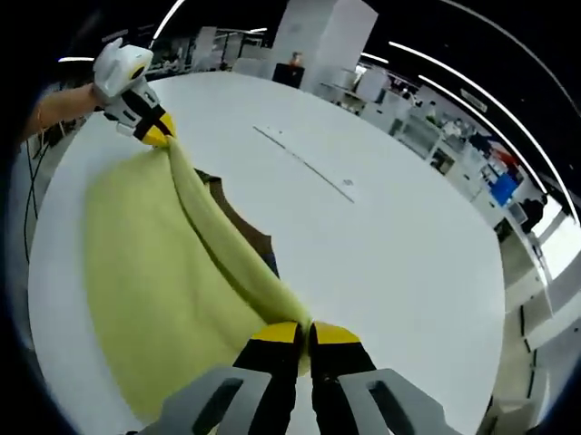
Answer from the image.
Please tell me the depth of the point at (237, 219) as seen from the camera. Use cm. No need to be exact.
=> The camera is 20 centimetres from the point at (237, 219).
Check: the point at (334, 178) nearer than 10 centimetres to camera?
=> No
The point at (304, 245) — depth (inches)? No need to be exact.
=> 8 inches from the camera.
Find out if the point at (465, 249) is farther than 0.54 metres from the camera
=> No
